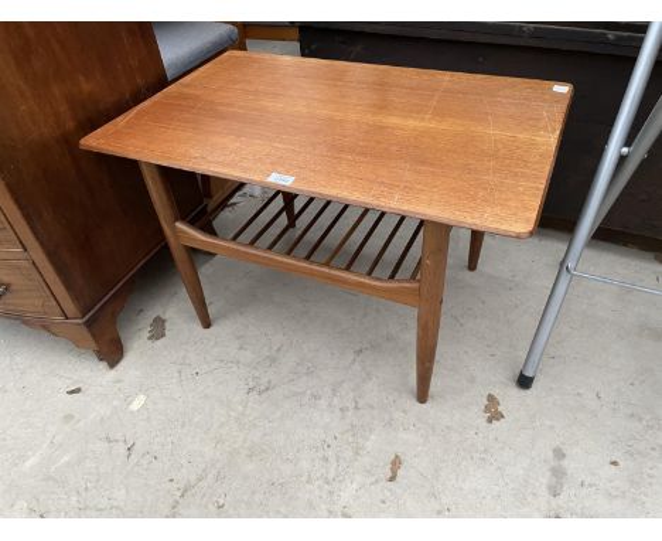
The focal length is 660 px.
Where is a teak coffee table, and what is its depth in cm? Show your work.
Location: (348, 166)
Edge pixels: (81, 145), (548, 174)
Size in pixels = sqrt((548 - 81)^2 + (174 - 145)^2) = 468 px
Real size: about 83.2 cm
Distance = focal length * real size / size in pixels = 660 * 83.2 / 468 = 117.3 cm
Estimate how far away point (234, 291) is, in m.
1.66
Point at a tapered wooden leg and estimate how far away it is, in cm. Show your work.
Location: (430, 302)
Edge pixels: (420, 402), (437, 224)
Size in pixels = sqrt((437 - 420)^2 + (402 - 224)^2) = 179 px
Real size: about 31.0 cm
Distance = focal length * real size / size in pixels = 660 * 31.0 / 179 = 114.3 cm
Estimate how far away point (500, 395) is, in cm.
138.0
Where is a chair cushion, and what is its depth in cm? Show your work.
Location: (191, 44)
Edge pixels: (161, 51), (236, 31)
Size in pixels = sqrt((236 - 161)^2 + (51 - 31)^2) = 78 px
Real size: about 21.2 cm
Distance = focal length * real size / size in pixels = 660 * 21.2 / 78 = 179.4 cm
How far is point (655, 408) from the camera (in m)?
1.34
